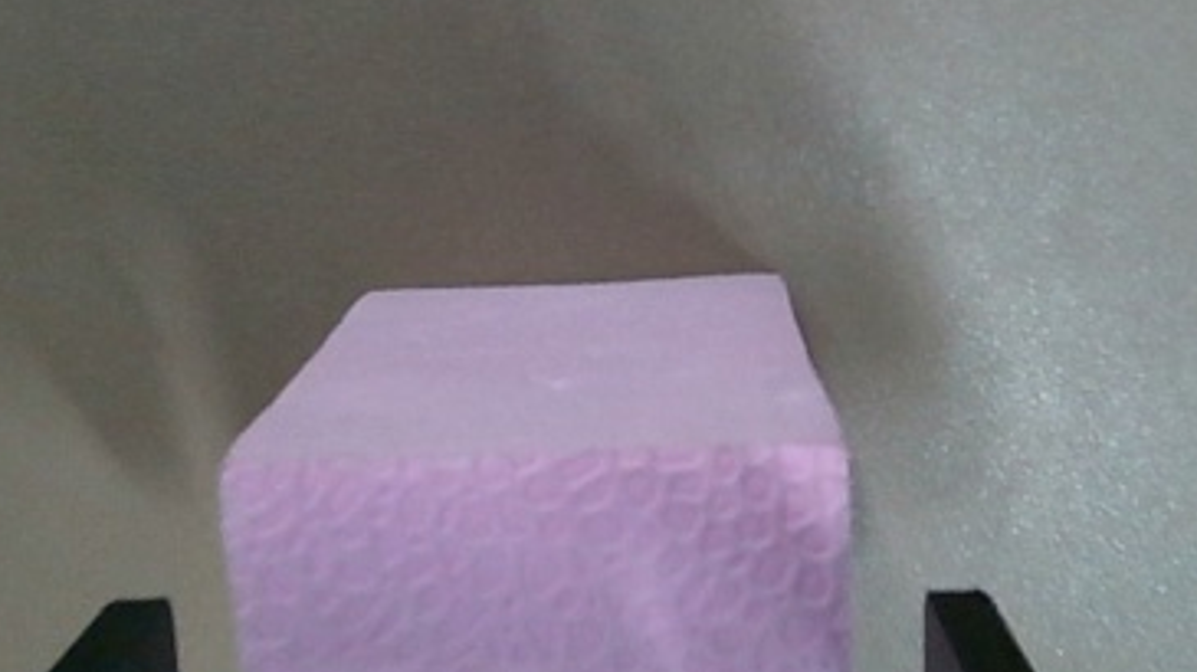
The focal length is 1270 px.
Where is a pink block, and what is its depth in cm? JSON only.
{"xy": [539, 519], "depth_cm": 12.0}
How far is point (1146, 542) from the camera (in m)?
0.182
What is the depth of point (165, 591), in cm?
18.7
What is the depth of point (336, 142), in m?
0.178
